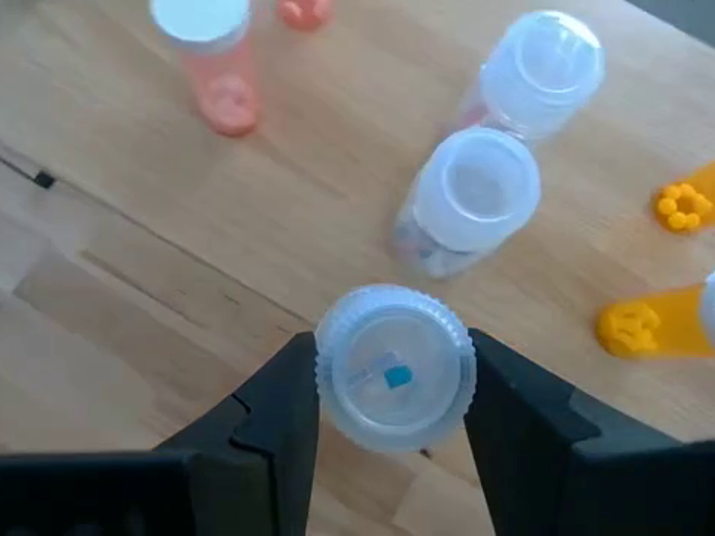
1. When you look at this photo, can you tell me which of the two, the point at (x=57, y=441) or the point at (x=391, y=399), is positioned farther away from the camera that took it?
The point at (x=57, y=441).
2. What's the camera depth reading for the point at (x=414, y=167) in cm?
19.5 centimeters.
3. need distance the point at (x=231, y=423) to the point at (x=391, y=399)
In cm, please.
3.6 centimeters.
